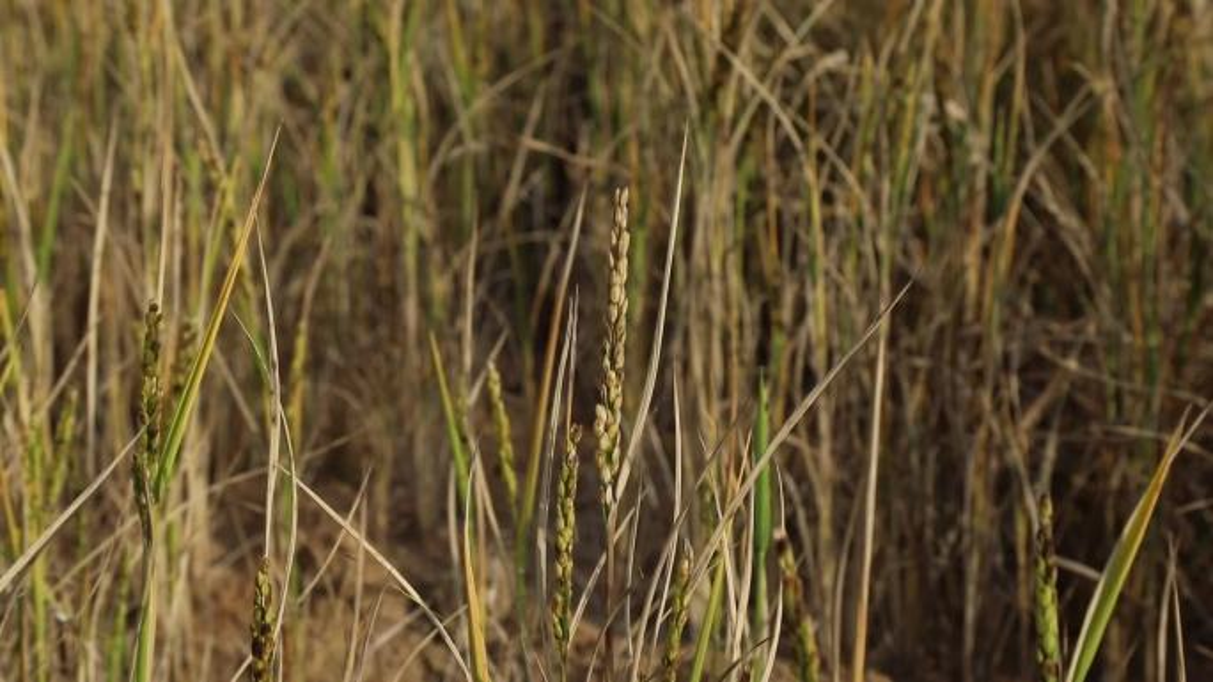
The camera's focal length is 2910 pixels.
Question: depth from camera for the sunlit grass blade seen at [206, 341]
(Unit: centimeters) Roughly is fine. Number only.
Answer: 142

